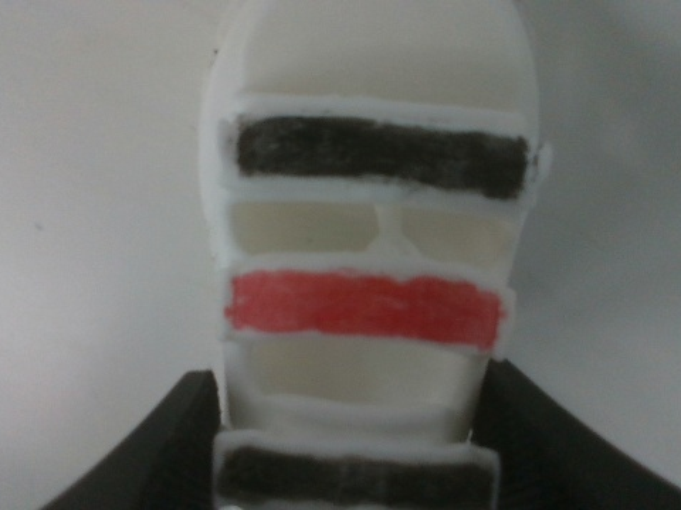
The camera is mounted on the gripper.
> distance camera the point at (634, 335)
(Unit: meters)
Maybe 0.147 meters.
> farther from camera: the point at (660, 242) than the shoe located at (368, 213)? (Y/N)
Y
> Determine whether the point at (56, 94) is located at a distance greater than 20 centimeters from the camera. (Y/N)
N
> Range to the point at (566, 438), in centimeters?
Approximately 8.9 centimeters.
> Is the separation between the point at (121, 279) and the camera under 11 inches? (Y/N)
Y
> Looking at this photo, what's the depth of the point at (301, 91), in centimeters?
It's roughly 9.3 centimeters from the lens.
